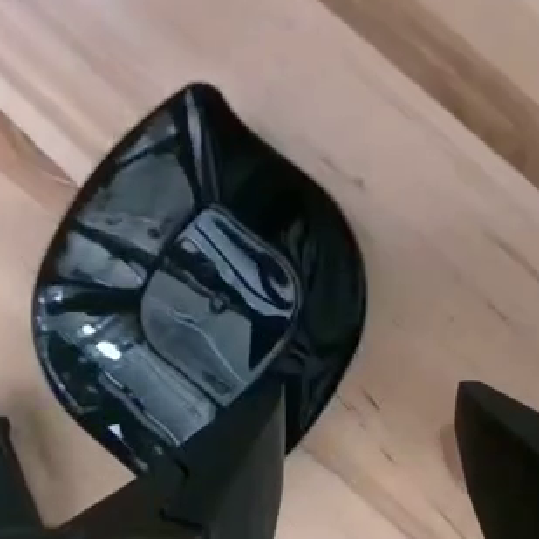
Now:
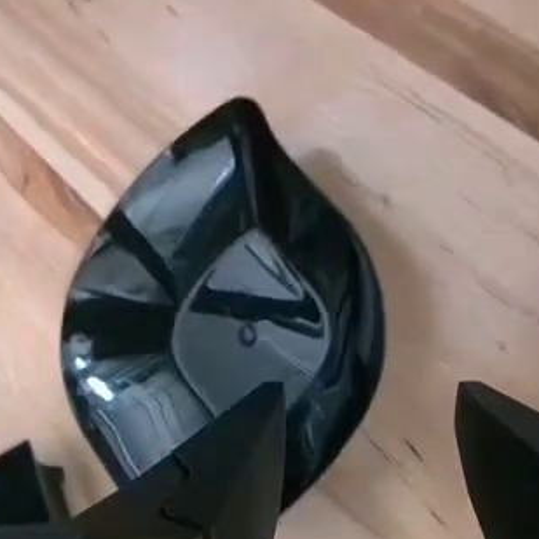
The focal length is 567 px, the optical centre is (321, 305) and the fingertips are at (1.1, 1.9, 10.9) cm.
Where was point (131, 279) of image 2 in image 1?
[104, 251]
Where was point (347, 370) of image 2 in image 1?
[323, 342]
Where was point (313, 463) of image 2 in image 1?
[299, 427]
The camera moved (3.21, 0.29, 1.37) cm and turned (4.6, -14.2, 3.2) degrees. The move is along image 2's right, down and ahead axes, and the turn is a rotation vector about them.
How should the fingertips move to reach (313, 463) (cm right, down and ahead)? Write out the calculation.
In image 1: (299, 427)
Lens distortion: small
Corrected for the turn = (299, 427) rotated by (-4.6, 14.2, -3.2) degrees = (451, 476)
Shift in x = 451 − 313 = 138 px
Pixels from centre = 451 − 321 = 130 px
Depth = (focal length × move right − pixels from centre × move ahead) ÷ shift = (567 × 3.21 − 130 × 1.37) ÷ 138 = (1820.07 − 178.1) ÷ 138 = 1641.97 ÷ 138 = 11.9 cm
Right of the camera = (x − centre x) × depth ÷ focal length = (313 − 321) × 11.9 ÷ 567 = -0.2 cm
Down from the camera = (y − centre y) × depth ÷ focal length = (463 − 305) × 11.9 ÷ 567 = 3.3 cm
From the fingertips = (right, down, depth) − fingertips = (-0.2, 3.3, 11.9) − (1.1, 1.9, 10.9) = (-1.3, 1.4, 1.0) cm
Between the fingers? maybe
